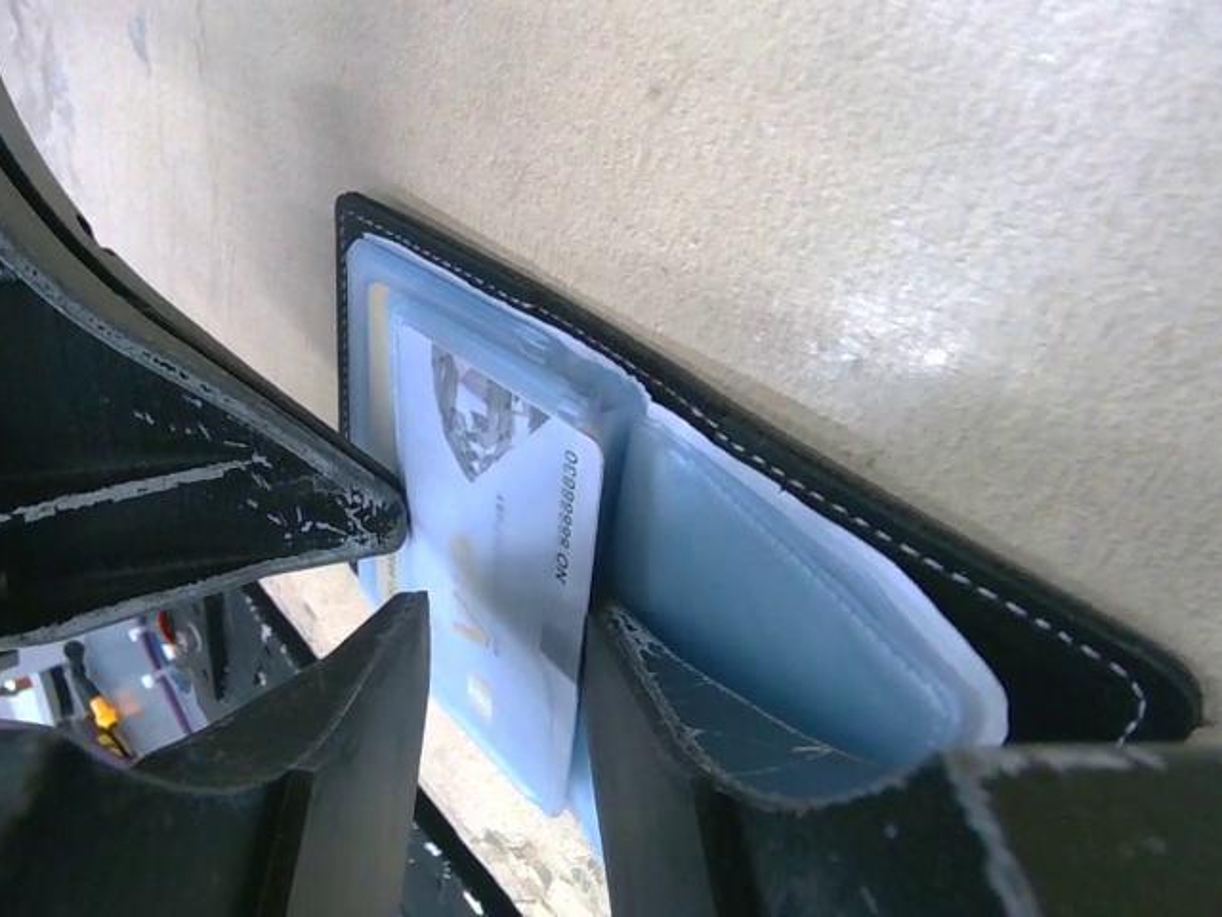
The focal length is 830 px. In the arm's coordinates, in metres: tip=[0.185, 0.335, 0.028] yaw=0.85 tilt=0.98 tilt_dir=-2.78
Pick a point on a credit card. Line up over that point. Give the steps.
Credit card: at (497, 497)
Where the gripper would land: (519, 609)
Error right in the image ≈ -0.005 m
Error up in the image ≈ 0.021 m
Image right, in the arm's axes = (cos(yaw), sin(yaw)) = (cos(0.85), sin(0.85)) = (0.660, 0.751)
Image up, in the arm's axes = (-sin(yaw), cos(yaw)) = (-0.751, 0.660)
Move = error right * image right + error up * image up = -0.005 * (0.660, 0.751) + 0.021 * (-0.751, 0.660) = (-0.019, 0.010) m
Target = tip + move = (0.185, 0.335) + (-0.019, 0.010) = (0.166, 0.345) m
Length of the move = sqrt((-0.019)^2 + 0.010^2) = 0.021 m
Lined up to begin with (within 0.02 m)? 0.021 >= 0.02, so no
